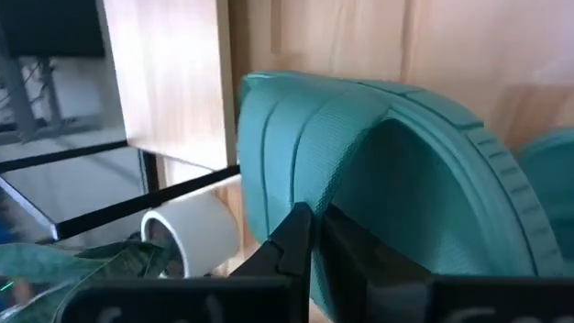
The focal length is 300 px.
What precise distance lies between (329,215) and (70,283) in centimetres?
27.5

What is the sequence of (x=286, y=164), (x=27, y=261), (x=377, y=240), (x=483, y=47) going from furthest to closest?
1. (x=27, y=261)
2. (x=483, y=47)
3. (x=286, y=164)
4. (x=377, y=240)

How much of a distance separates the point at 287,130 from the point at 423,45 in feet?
0.443

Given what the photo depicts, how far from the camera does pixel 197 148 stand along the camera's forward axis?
0.298m

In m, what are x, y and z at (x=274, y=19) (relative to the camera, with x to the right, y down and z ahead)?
(-0.011, -0.124, 0.261)

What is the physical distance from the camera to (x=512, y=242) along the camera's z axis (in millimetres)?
88

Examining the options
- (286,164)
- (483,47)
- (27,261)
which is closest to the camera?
(286,164)

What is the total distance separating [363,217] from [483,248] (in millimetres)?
55

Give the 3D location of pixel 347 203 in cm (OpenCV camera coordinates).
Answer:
(2.9, 2.0, 14.5)

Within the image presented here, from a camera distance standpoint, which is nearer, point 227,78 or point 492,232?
point 492,232

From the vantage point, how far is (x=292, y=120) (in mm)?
117

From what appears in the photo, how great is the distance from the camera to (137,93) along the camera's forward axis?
348 millimetres

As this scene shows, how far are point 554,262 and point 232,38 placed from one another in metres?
0.291

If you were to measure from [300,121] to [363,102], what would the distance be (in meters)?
0.024

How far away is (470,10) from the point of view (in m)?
0.176

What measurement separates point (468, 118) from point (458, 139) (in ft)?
0.036

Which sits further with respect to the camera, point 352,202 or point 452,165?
point 352,202

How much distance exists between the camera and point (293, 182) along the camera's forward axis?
4.47 inches

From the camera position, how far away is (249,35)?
28.2cm

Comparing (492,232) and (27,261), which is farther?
(27,261)

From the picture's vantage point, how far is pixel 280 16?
0.257 metres

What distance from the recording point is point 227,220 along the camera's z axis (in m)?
0.349

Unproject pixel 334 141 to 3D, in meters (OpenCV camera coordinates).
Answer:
(0.016, -0.006, 0.099)
